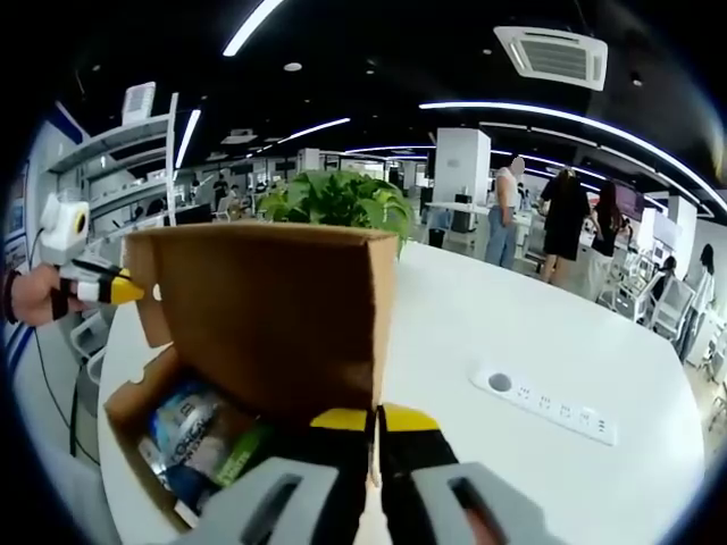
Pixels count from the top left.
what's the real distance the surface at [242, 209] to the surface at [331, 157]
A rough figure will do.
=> 9 ft.
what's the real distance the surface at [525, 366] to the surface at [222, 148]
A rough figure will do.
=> 22 ft.
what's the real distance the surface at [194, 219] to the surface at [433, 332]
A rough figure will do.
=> 8 ft.
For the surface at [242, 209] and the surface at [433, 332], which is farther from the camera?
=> The surface at [242, 209].
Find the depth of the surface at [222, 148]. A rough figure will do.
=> 14 ft.
